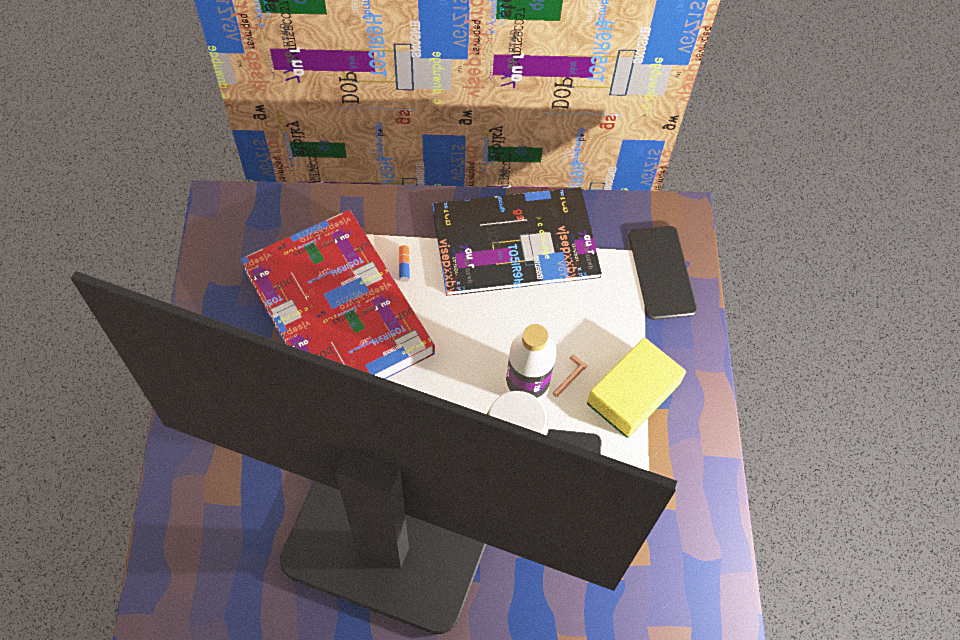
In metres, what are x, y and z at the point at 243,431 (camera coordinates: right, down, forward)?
(-0.239, 0.113, 1.028)

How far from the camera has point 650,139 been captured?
1.745 metres

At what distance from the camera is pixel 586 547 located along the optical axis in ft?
3.135

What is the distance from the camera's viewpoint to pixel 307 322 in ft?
4.269

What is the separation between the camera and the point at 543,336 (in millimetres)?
1179

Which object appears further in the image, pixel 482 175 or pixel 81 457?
pixel 81 457

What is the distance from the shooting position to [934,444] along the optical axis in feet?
6.743

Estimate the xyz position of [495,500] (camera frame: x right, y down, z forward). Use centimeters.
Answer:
(1.4, 16.6, 93.3)

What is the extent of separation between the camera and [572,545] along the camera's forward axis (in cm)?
96.5

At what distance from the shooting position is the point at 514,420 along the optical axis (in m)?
1.115

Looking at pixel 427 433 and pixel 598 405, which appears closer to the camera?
pixel 427 433

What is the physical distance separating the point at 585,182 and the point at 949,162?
106.8 centimetres

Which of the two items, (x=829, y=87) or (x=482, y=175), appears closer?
(x=482, y=175)

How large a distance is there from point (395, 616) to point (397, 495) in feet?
0.767

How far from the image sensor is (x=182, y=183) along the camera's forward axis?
2301mm

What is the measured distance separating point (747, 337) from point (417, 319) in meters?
1.070

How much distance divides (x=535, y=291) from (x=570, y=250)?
77 millimetres
